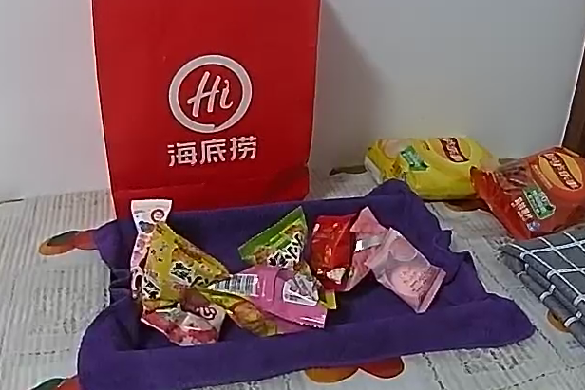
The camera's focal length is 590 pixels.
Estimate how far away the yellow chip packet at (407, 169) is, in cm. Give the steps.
Actual span ≈ 14.0 cm
Endpoints: (366, 169), (474, 169)
Span in the image = 474 - 366 = 108 px
Depth = focal length × actual span / span in the image = 590 × 14.0 / 108 = 76.5 cm
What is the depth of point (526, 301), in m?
0.57
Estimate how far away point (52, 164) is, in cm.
66.4
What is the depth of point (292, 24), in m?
0.55
